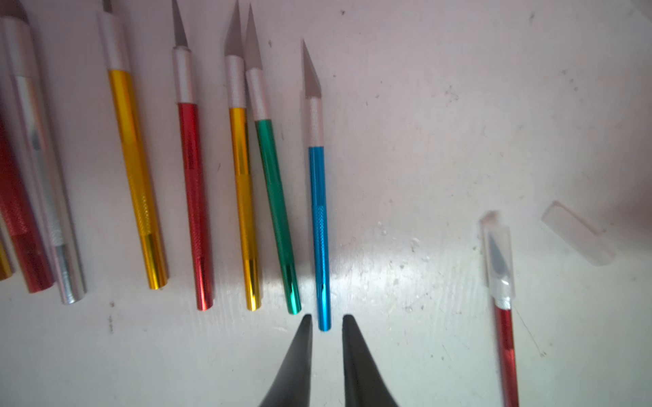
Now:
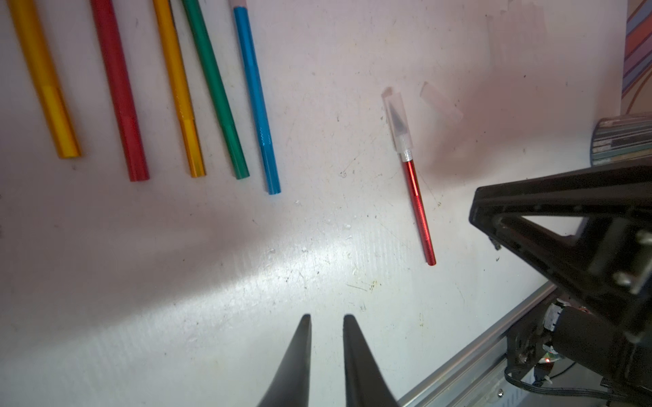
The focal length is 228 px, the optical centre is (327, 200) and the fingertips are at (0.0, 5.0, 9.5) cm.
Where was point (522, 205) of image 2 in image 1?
out of view
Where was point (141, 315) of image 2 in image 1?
out of view
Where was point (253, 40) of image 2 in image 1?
[325, 175]
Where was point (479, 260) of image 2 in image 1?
out of view
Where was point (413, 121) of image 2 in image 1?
[524, 252]
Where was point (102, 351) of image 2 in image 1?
out of view
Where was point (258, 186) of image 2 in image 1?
[310, 320]
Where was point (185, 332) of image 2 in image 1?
out of view
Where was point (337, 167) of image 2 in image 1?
[402, 301]
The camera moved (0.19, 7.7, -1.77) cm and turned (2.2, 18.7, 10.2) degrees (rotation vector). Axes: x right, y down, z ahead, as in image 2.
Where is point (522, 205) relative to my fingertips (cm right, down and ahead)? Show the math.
In image 1: out of view, so can't triangulate
Estimated depth ~ 13.4 cm
Right of the camera = (x - centre x) * depth / focal length = (522 - 327) * 13.4 / 228 = 11.5 cm
Down from the camera = (y - centre y) * depth / focal length = (205 - 200) * 13.4 / 228 = 0.3 cm
Offset = (right, down, depth) - fingertips = (11.5, 0.3, 13.4) - (0.0, 5.0, 9.5) = (11.5, -4.7, 3.9) cm
Between the fingers? no
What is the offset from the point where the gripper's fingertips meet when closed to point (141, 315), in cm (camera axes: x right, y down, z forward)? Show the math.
In image 1: out of view, so can't triangulate
Estimated depth ~ 11.5 cm
Right of the camera ~ -9.4 cm
Down from the camera ~ 5.5 cm
Offset = (right, down, depth) - fingertips = (-9.4, 5.5, 11.5) - (0.0, 5.0, 9.5) = (-9.4, 0.5, 2.0) cm
Between the fingers? no
